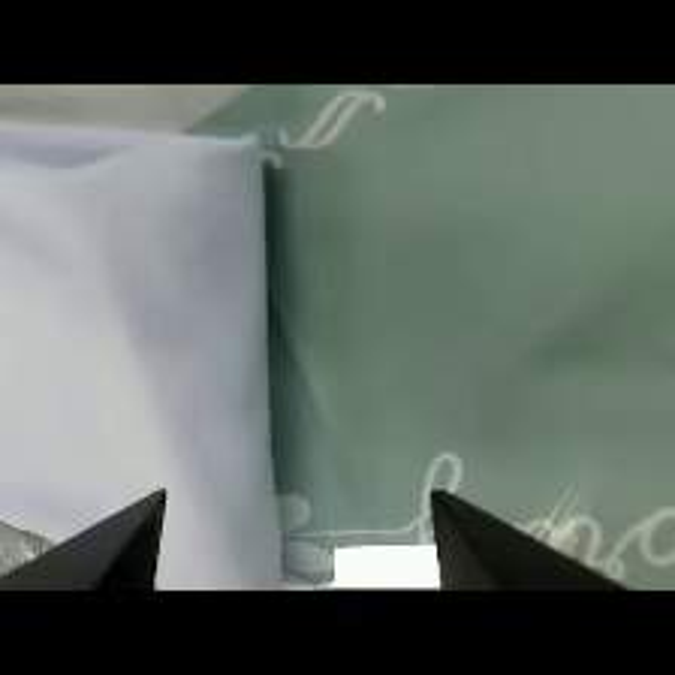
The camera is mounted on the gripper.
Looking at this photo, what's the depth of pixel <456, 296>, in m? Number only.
0.181
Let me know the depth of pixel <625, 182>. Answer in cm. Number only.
14.7
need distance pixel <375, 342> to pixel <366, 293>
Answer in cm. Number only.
1.5
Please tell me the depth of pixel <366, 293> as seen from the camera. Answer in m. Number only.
0.198
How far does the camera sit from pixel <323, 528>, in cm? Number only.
25.1
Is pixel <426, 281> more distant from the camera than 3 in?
Yes
